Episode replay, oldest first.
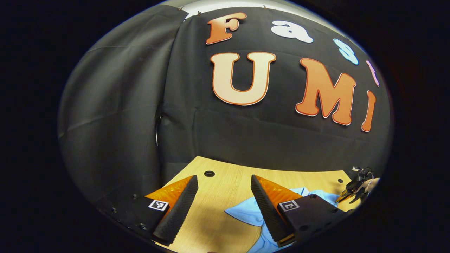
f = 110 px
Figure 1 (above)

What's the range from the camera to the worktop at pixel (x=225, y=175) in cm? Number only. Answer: 52.7
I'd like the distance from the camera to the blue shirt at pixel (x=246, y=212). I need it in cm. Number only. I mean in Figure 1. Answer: 29.8
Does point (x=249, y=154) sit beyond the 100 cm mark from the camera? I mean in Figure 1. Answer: no
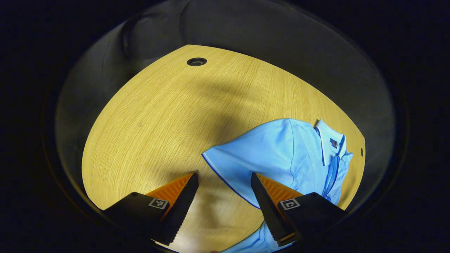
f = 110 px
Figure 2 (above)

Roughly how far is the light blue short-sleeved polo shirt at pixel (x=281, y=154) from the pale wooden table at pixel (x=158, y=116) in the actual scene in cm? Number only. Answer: 23.0
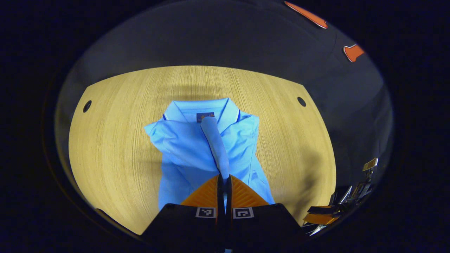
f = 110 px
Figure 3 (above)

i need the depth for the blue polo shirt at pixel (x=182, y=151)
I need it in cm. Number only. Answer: 19.8
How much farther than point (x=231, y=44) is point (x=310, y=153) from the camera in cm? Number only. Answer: 3.4
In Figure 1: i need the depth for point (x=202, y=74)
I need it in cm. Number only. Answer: 56.2
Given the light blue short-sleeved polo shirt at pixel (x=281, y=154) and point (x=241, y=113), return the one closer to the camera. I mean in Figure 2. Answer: light blue short-sleeved polo shirt at pixel (x=281, y=154)
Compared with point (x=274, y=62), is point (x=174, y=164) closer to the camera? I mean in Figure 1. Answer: no
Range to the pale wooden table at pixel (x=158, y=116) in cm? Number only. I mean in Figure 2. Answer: 17.8
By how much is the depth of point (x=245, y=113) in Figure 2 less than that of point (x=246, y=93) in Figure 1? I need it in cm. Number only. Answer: 29.7
